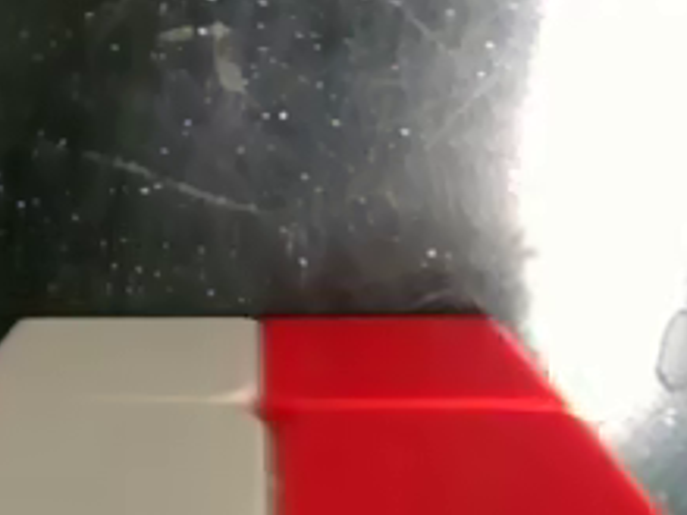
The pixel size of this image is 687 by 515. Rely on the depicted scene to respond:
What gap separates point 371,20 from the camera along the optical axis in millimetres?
107

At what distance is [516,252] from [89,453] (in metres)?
0.05

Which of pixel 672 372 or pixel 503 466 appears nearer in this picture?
pixel 503 466

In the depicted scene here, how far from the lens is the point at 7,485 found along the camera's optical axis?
0.232ft

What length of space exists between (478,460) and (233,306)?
0.134ft

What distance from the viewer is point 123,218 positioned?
0.357ft

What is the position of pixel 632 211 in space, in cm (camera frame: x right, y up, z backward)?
(3.1, 0.5, -11.3)

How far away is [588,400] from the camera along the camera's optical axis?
0.383ft

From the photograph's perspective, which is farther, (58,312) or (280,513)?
(58,312)

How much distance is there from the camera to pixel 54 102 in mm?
106

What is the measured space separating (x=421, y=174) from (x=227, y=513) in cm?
5.1

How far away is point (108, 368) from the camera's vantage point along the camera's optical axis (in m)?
0.10

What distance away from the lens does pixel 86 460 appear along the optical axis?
0.247 ft

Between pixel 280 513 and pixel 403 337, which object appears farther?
pixel 403 337

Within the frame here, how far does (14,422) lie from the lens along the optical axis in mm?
82

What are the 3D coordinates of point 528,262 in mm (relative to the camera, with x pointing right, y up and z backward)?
(20, 0, -113)

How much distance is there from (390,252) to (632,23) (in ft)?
0.12

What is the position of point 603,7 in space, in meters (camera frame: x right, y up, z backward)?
(0.027, 0.026, -0.108)

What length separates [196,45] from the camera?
0.11 meters

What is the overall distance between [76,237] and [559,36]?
5.6 centimetres
